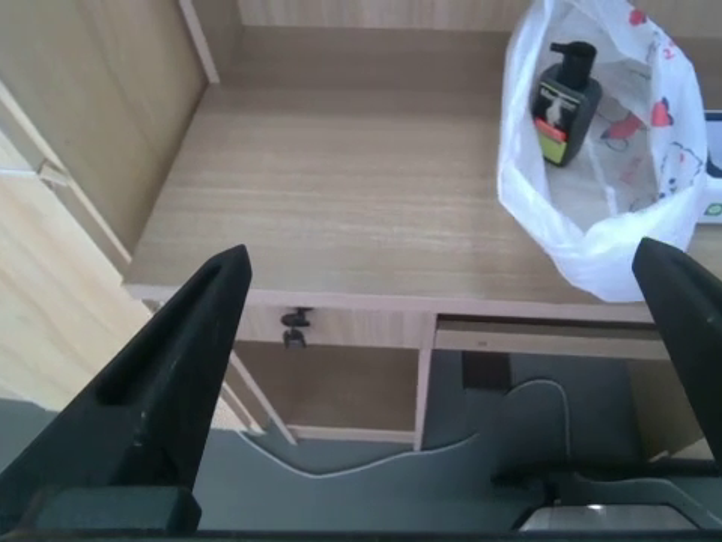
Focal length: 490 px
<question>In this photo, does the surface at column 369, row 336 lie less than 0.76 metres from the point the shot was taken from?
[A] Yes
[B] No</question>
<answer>[A] Yes</answer>
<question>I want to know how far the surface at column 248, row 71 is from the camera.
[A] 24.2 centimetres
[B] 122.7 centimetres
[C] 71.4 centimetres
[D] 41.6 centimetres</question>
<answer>[C] 71.4 centimetres</answer>
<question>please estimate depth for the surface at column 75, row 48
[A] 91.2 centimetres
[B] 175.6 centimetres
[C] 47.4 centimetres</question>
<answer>[C] 47.4 centimetres</answer>
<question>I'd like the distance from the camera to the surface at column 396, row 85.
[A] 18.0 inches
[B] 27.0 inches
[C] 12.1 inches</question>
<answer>[B] 27.0 inches</answer>
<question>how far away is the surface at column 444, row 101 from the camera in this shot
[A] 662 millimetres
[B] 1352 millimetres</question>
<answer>[A] 662 millimetres</answer>
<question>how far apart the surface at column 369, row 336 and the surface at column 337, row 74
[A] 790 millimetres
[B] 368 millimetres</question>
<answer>[B] 368 millimetres</answer>
